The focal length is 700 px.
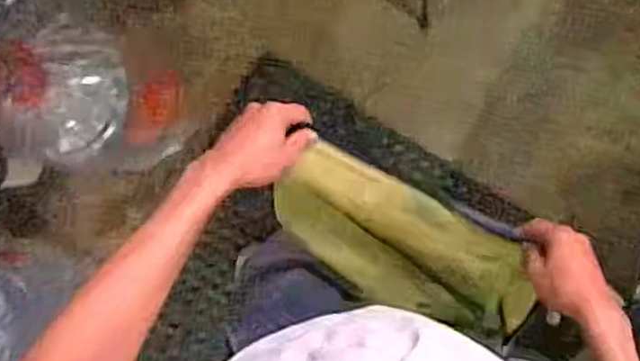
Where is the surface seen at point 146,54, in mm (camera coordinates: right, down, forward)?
(-340, -249, 1475)

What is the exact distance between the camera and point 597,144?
64.42 inches

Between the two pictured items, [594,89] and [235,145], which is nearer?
[235,145]

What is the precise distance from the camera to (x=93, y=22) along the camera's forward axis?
4.487ft

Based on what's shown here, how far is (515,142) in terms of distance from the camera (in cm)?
164.9

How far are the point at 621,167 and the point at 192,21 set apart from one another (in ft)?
3.395

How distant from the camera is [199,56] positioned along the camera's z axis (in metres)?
1.586

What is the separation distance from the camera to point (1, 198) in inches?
60.45

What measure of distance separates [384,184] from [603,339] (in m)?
0.301

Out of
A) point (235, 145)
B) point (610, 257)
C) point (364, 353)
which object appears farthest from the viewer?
point (610, 257)

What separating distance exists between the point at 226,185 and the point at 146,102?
36.36 inches

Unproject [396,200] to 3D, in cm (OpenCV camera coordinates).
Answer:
(9.1, 2.3, 81.6)

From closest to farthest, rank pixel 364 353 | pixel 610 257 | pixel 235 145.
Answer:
1. pixel 364 353
2. pixel 235 145
3. pixel 610 257

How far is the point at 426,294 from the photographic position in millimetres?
854

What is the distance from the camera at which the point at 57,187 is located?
1.582 meters

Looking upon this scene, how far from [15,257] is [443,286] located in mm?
1071

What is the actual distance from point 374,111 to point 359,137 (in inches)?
2.91

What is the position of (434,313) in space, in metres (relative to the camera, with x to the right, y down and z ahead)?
(0.143, 0.166, 0.853)

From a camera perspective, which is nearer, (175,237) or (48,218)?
(175,237)

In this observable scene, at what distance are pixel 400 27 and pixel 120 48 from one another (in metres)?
0.605

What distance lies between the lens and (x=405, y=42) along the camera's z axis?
64.04 inches

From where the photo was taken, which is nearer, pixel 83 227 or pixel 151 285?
pixel 151 285

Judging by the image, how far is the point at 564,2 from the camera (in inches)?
64.07
